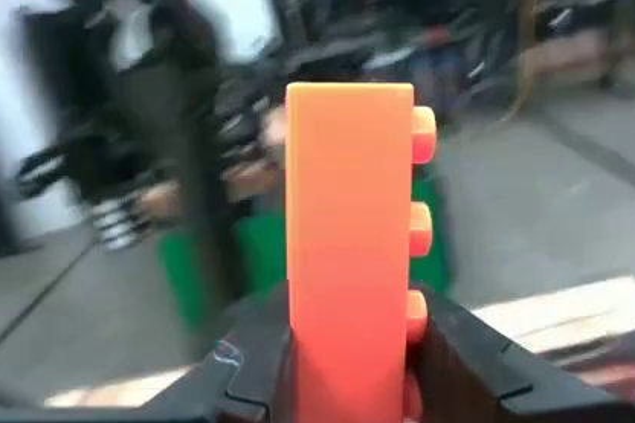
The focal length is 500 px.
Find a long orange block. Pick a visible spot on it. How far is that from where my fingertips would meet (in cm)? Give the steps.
Where the fingertips would meet: at (357, 306), depth ≈ 10.9 cm
Long orange block: at (359, 125), depth ≈ 7.6 cm
Ahead = object depth − fingertip depth = 7.6 − 10.9 = -3.3 cm
Right of the fingertips ≈ -0.3 cm
Down from the fingertips ≈ -3.3 cm
Straight-line distance = √(ahead² + right² + down²) = √((-3.3)² + (-0.3)² + (-3.3)²) = 4.7 cm
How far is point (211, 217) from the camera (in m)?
0.40
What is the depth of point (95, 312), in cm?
283.5
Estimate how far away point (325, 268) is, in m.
0.08
